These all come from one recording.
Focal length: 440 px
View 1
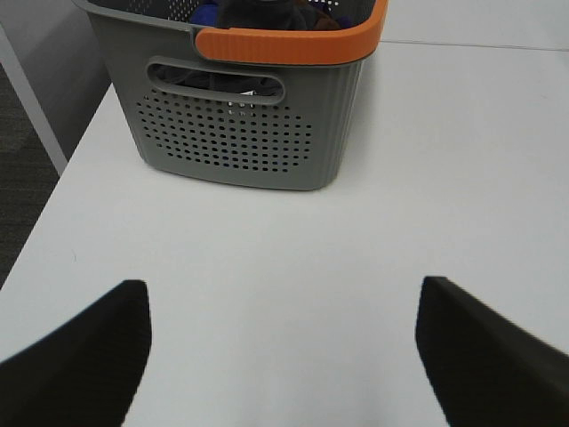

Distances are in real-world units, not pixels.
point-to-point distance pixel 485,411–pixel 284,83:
30.8 cm.
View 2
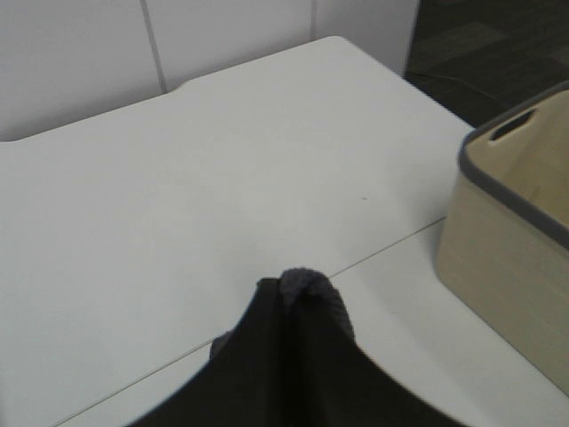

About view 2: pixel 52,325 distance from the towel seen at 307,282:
58.0 cm.
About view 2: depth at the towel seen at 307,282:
11.0 cm.
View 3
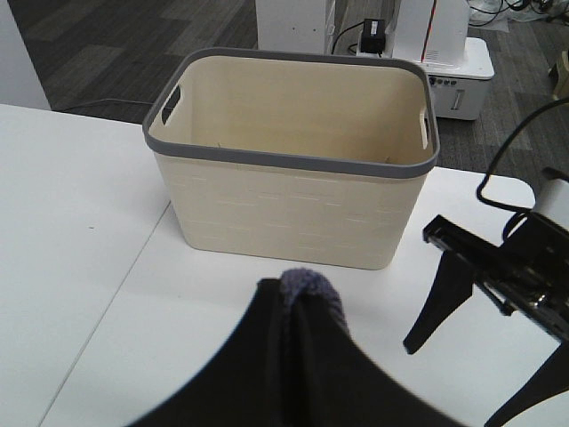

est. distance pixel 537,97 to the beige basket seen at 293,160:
225.2 cm.
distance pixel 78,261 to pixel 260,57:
40.4 cm.
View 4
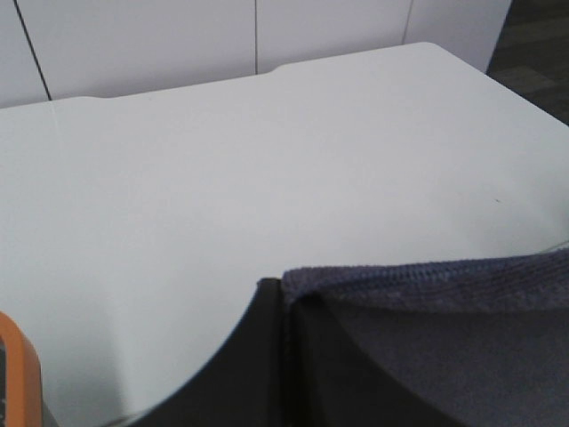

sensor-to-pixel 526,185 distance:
67.1 cm.
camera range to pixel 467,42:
125.2 cm.
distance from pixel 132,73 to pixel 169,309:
53.0 cm.
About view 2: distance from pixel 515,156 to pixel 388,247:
20.6 cm.
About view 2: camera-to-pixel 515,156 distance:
57.7 cm.
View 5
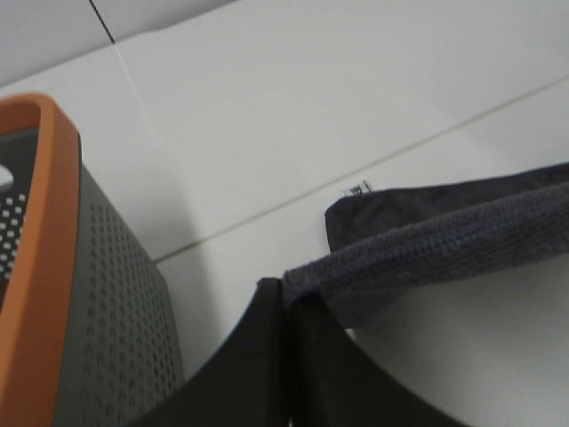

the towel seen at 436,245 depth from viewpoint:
11.2 cm.
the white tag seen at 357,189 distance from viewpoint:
42.6 cm.
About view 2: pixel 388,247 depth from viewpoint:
63.6 cm.
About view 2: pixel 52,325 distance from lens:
57.9 cm.
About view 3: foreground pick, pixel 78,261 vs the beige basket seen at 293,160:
The beige basket seen at 293,160.
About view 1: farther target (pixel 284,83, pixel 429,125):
Pixel 429,125.
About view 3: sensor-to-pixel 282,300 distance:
10.2 cm.
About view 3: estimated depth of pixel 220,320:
57.7 cm.
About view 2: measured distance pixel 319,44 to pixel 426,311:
72.9 cm.
